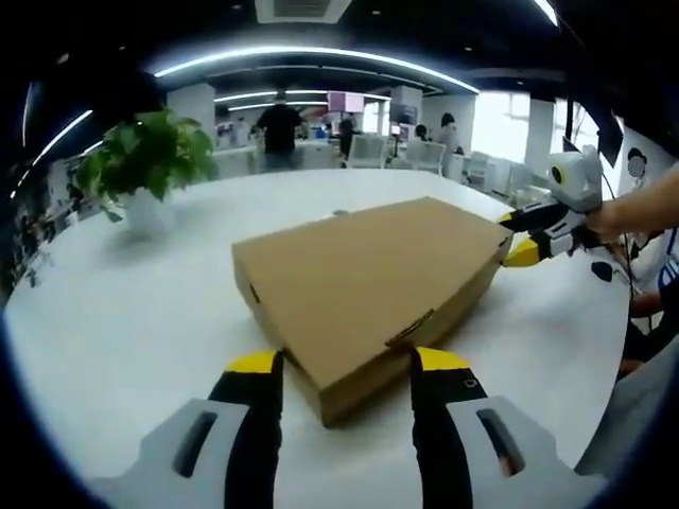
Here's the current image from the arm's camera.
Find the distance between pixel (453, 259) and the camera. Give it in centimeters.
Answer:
16.7 cm
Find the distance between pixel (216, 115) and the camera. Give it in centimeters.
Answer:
434.5 cm
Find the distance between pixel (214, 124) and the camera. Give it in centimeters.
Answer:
420.3 cm
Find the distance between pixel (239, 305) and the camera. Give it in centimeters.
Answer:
24.0 cm
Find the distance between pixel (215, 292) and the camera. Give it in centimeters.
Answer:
25.7 cm
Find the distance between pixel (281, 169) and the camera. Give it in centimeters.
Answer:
262.6 cm
